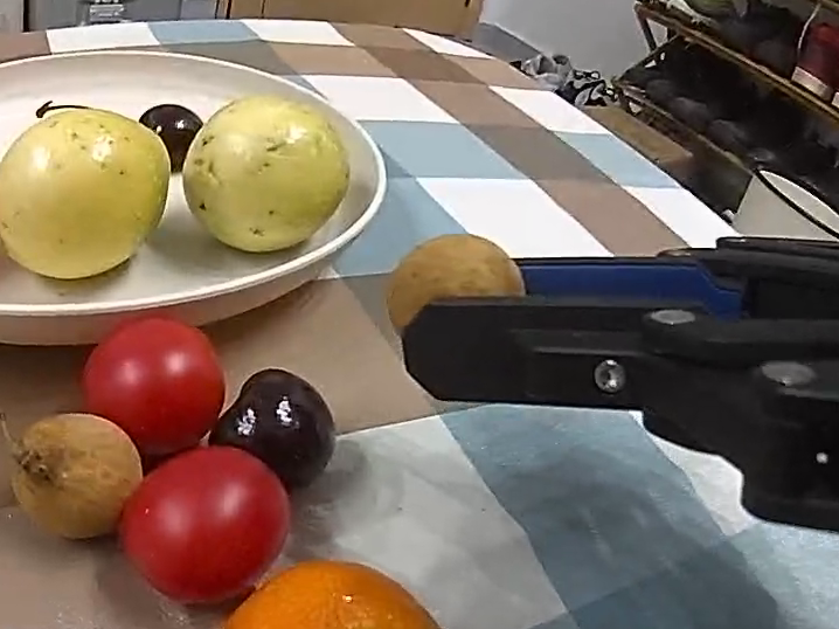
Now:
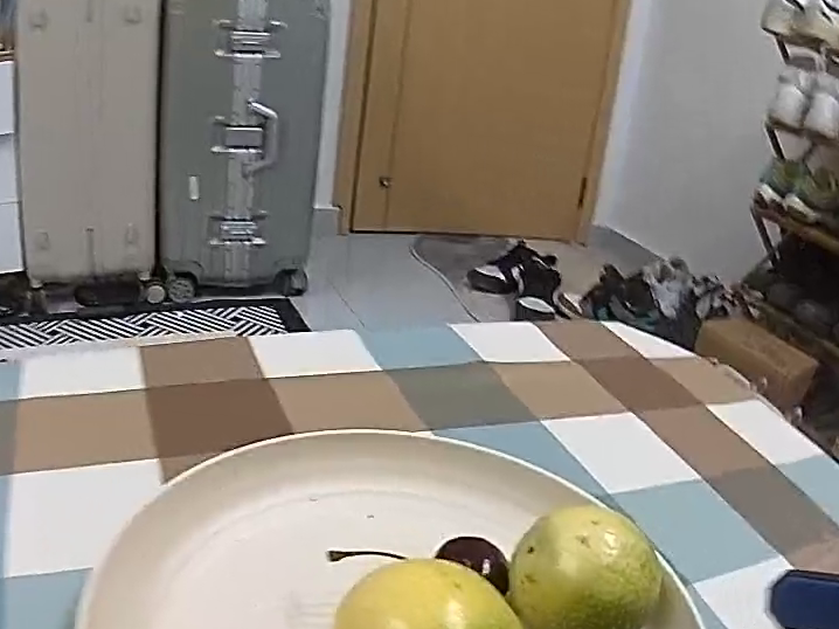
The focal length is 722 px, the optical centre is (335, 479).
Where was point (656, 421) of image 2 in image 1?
[429, 89]
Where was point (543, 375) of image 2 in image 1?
[322, 53]
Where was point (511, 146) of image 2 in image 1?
out of view
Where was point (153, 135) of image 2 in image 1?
out of view
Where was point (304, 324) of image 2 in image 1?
hidden
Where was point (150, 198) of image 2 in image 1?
out of view
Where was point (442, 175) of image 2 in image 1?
out of view
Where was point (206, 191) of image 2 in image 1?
out of view
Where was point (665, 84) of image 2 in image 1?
out of view
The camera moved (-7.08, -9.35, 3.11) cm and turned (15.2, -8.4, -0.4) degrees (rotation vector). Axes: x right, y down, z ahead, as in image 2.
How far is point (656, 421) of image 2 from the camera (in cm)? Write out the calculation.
Match in image 1: (429, 89)
Lens distortion: too large to triangulate
Depth by eye: about 38.7 cm
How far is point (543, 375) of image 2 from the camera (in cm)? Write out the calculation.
Match in image 1: (322, 53)
Lens distortion: too large to triangulate
Depth by eye: about 41.5 cm
